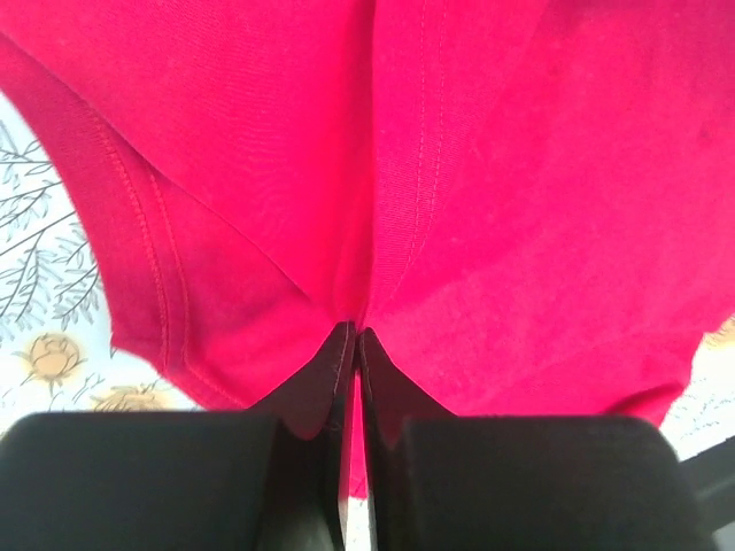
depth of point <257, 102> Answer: Measured from the camera, point <257, 102> is 5.6 inches away.
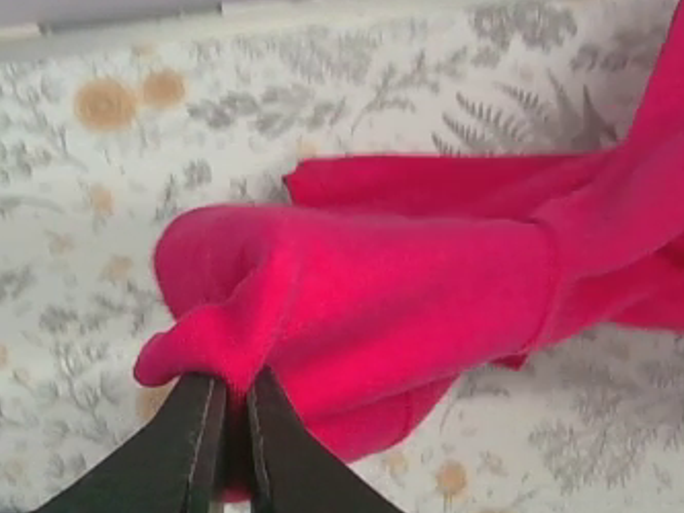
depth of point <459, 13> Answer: Measured from the camera, point <459, 13> is 23.7 inches away.
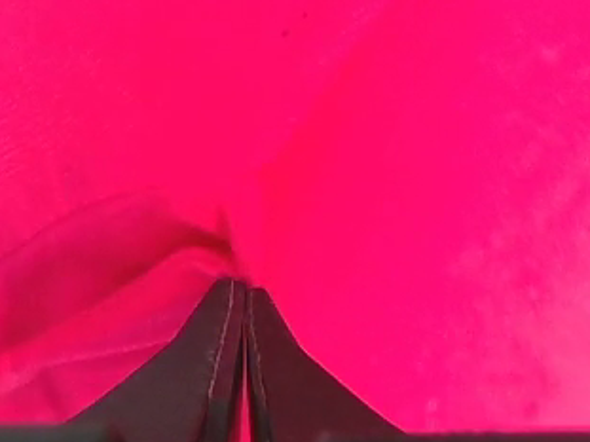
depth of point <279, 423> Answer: Measured from the camera, point <279, 423> is 3.1 inches away.
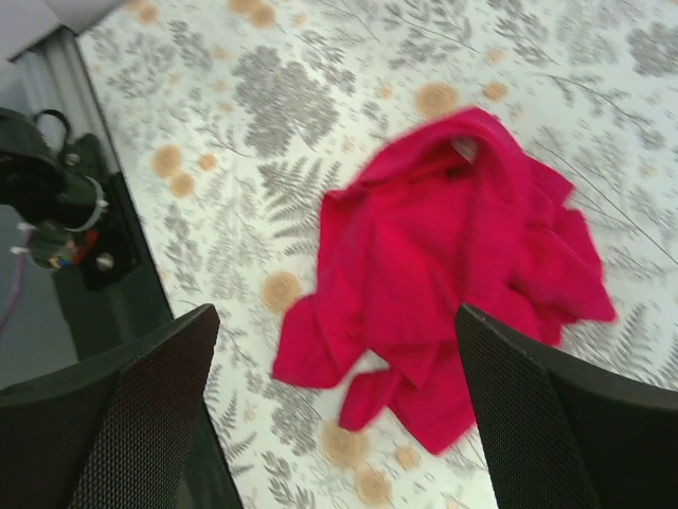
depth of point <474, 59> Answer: Measured from the camera, point <474, 59> is 15.7 inches away.
